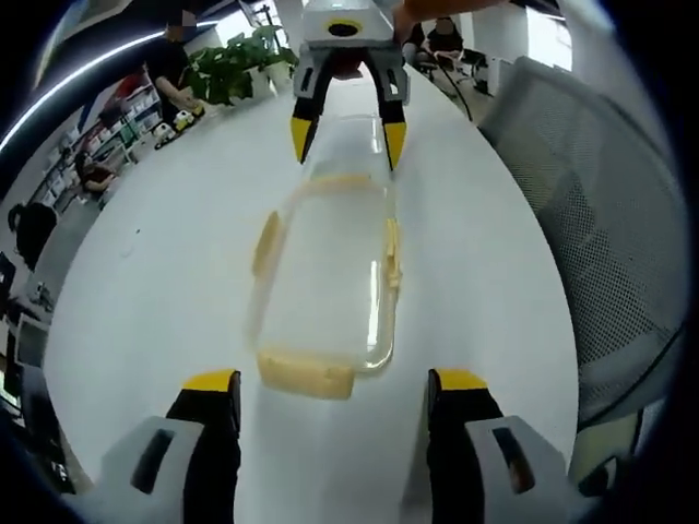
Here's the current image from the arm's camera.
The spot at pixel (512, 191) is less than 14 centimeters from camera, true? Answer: no
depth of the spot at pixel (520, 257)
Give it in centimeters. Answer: 15.6 centimeters
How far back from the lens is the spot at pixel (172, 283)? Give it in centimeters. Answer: 20.7 centimeters
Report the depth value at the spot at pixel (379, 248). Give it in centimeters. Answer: 18.4 centimeters
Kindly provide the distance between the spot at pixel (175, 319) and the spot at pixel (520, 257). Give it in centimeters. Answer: 32.5 centimeters
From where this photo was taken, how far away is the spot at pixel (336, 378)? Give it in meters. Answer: 0.135 meters
